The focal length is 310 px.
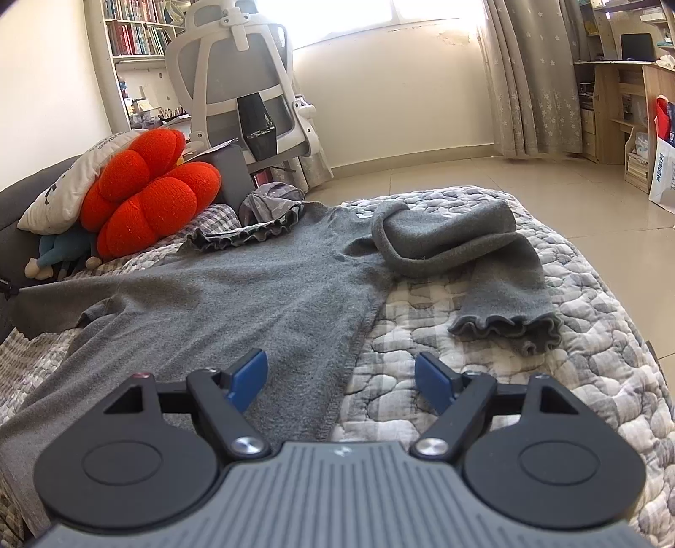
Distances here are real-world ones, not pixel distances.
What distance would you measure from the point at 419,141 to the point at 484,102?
1.881 ft

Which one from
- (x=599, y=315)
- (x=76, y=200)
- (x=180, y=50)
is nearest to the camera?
(x=599, y=315)

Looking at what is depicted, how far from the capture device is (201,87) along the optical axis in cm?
86.2

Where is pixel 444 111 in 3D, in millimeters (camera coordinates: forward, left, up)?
(1867, -724, 1161)

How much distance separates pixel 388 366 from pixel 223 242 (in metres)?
0.30

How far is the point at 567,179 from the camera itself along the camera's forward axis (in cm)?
133.7

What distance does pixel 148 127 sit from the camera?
118.3 cm

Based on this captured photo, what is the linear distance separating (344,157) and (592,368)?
2.27 metres

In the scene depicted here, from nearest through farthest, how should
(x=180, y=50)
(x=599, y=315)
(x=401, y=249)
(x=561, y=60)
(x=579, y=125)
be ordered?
(x=599, y=315)
(x=401, y=249)
(x=180, y=50)
(x=561, y=60)
(x=579, y=125)

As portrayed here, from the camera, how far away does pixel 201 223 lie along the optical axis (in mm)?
707

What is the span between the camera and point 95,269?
1.863ft

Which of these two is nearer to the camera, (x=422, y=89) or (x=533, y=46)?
(x=533, y=46)

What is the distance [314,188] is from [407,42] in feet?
4.15

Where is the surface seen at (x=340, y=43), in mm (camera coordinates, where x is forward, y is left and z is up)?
(1729, -4, 1644)

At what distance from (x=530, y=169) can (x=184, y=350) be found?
1.98m

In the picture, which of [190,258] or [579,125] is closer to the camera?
[190,258]

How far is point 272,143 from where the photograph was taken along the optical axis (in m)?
1.06

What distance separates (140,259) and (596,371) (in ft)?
2.02

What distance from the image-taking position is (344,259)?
0.863 feet

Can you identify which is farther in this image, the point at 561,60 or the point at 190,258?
the point at 561,60

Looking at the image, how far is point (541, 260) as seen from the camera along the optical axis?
7.95 inches

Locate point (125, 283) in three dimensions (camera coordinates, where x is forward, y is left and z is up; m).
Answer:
(0.328, 0.271, -0.006)

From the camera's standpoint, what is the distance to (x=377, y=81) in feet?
6.06
